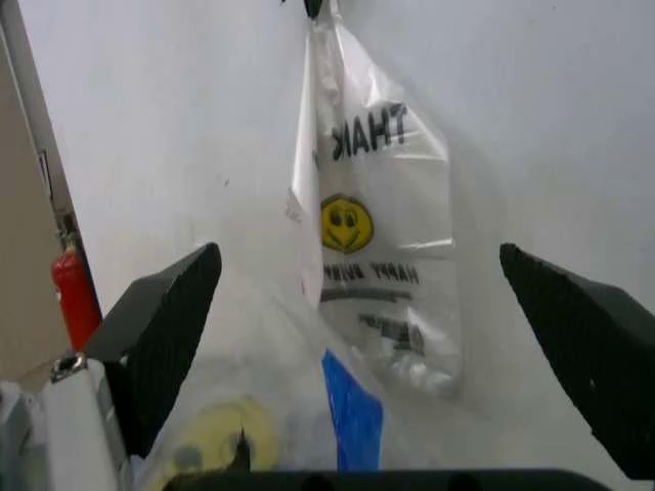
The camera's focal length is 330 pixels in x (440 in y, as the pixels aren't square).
Q1. Guess how far the surface at (621,361) is from the lens. [millimeters] Roughly is fine. Don't use digits.
A1. Seventy-five millimetres.

Q2. Compared with the surface at (247,271), is the surface at (453,401) farther from the camera? (Y/N)
A2. N.

Q3. Which of the surface at (18,94) and the surface at (326,440) is at the front, depth-wise?
A3. The surface at (326,440).

Q4. What is the distance between the camera and the surface at (155,193)? [millimeters] Roughly is fine. Don't use digits.
A4. Six hundred eighty-one millimetres.

Q5. How far away does the surface at (369,39) sit from the point where this was shot? [millimeters] Roughly is fine. Don't use digits.
A5. Four hundred fifteen millimetres.

